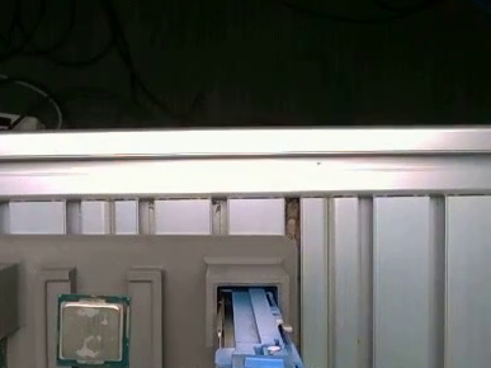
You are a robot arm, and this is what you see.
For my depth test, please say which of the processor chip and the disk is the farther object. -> The processor chip is the more distant one.
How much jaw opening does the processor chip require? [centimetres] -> Roughly 3.7 cm.
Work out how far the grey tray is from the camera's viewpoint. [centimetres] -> Depth: 26.6 cm.
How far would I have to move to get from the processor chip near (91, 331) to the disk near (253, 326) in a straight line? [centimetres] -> Best guess: 11.1 cm.
